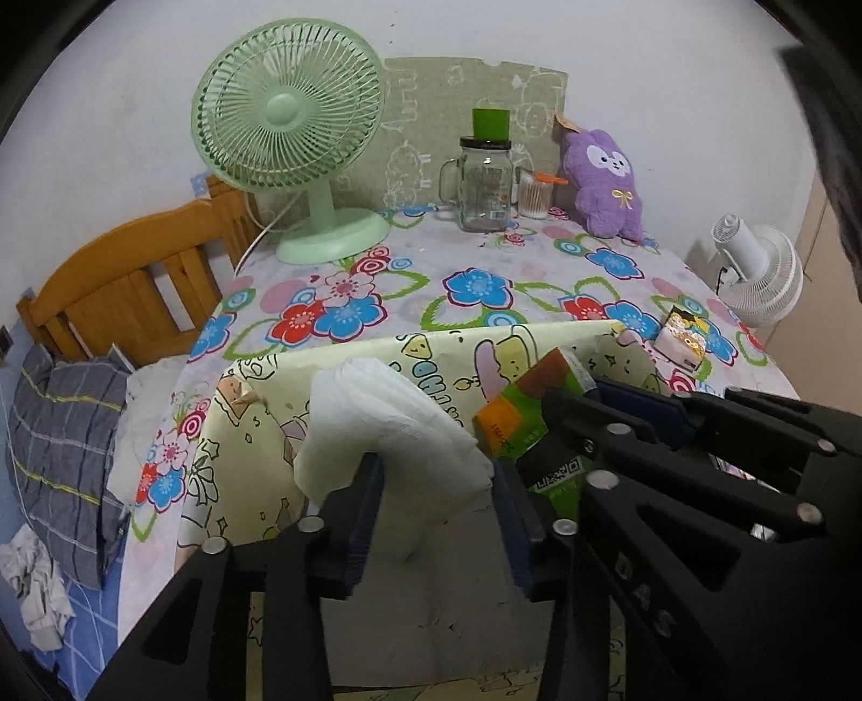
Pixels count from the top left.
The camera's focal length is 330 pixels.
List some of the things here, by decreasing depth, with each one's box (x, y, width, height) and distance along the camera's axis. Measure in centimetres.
cotton swab container: [518, 170, 49, 49], 46.1 cm
purple plush toy: [563, 130, 81, 113], 42.4 cm
glass mason jar: [439, 137, 74, 95], 38.2 cm

